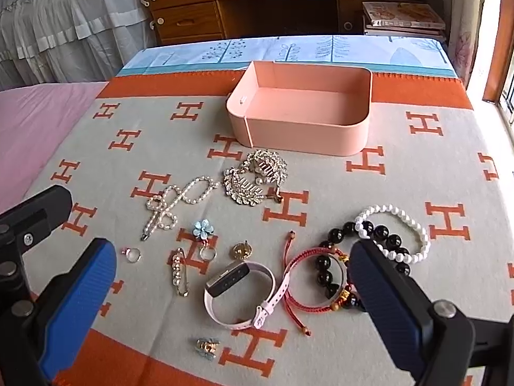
how wide the silver comb at (255, 180) is? Round it. Tell me briefly.
I'd say 3 inches.
For a two-finger grasp, how wide is the empty pink tray at (305, 137)? Round it. Tell me briefly.
7 inches
What's the z-distance of the empty pink tray at (305, 137) from the camera? Round it. Tell me briefly.
Roughly 14 inches from the viewpoint.
Could you check which is nearer to the camera, the silver comb at (255, 180) or the pink watch at (239, 289)? Tell me briefly.
Closer: the pink watch
